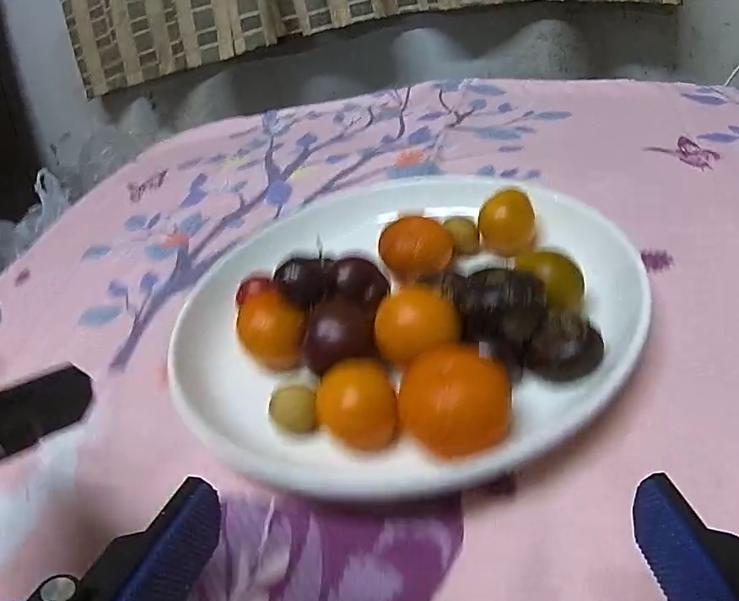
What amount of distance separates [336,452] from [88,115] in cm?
154.4

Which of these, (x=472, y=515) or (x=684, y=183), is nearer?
(x=472, y=515)

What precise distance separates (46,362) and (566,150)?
48.2 centimetres

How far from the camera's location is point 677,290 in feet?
0.845

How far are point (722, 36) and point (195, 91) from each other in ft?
4.069

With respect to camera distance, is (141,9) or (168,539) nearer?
(168,539)

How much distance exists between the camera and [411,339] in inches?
8.69

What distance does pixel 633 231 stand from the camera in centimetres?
31.6

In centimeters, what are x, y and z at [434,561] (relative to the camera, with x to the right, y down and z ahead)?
(2.3, 9.7, 17.6)

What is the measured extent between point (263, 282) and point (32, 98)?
5.378 ft

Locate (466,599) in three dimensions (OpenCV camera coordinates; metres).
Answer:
(0.033, 0.106, 0.160)

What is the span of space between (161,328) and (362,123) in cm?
36.2

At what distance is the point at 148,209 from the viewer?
54.4 centimetres

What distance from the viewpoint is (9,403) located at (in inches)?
4.47

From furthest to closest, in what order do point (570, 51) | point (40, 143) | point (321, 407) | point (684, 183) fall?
1. point (40, 143)
2. point (570, 51)
3. point (684, 183)
4. point (321, 407)

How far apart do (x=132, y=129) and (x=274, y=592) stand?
1.454 m

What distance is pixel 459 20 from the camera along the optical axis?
966 mm

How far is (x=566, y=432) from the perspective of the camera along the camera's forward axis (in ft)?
0.565

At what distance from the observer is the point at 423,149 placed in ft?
1.595

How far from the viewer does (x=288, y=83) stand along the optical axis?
114.5 cm

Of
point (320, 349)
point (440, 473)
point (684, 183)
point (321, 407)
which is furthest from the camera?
point (684, 183)

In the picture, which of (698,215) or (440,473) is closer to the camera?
(440,473)

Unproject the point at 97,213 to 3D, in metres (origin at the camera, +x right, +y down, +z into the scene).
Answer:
(-0.342, -0.111, 0.581)
